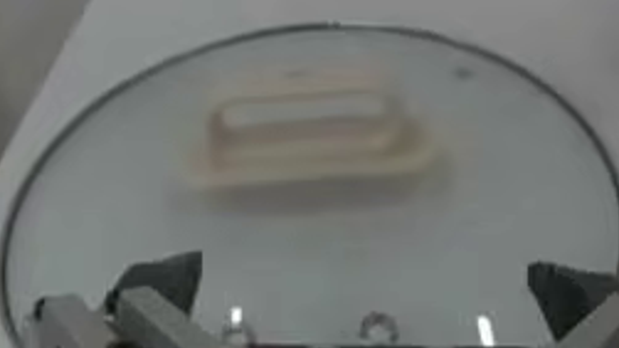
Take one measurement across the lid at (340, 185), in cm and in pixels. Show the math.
Actual size ≈ 28.4 cm
Opposite edges: (23, 185), (617, 185)
Size in pixels = 617 - 23 = 594 px
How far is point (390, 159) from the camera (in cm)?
34.9
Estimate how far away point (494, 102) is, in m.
0.426
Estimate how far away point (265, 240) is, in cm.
35.6
